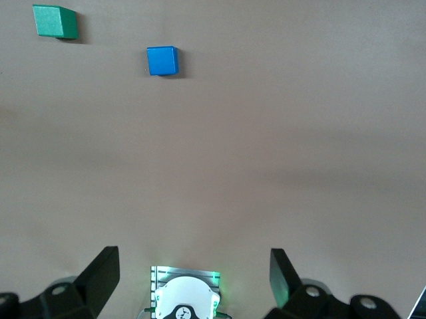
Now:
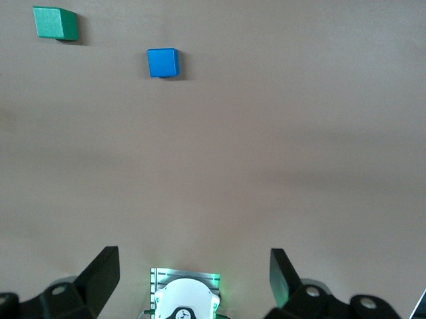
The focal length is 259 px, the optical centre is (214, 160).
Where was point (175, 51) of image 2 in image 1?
[174, 49]
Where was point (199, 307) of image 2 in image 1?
[199, 305]
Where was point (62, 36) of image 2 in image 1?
[61, 34]
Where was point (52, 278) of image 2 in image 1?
[53, 278]
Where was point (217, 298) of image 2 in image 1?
[218, 296]
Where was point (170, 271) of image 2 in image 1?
[170, 269]
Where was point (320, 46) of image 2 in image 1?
[319, 43]
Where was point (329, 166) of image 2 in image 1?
[328, 164]
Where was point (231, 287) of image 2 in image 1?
[231, 285]
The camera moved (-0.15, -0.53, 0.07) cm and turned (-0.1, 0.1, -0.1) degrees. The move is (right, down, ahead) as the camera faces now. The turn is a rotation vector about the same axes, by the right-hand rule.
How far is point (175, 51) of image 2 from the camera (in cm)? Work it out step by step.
In image 1: (174, 49)
Lens distortion: small
Without the rotation = (174, 49) rotated by (0.1, -0.1, 0.1) degrees = (174, 48)
Parallax in y = 48 - 51 = -3 px, too small to triangulate
Depth by eye ≈ 48.4 cm
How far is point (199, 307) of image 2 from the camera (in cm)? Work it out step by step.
In image 1: (199, 305)
Lens distortion: small
Without the rotation = (199, 305) rotated by (0.1, -0.1, 0.1) degrees = (198, 304)
Parallax in y = 304 - 307 = -3 px, too small to triangulate
Depth by eye ≈ 66.2 cm
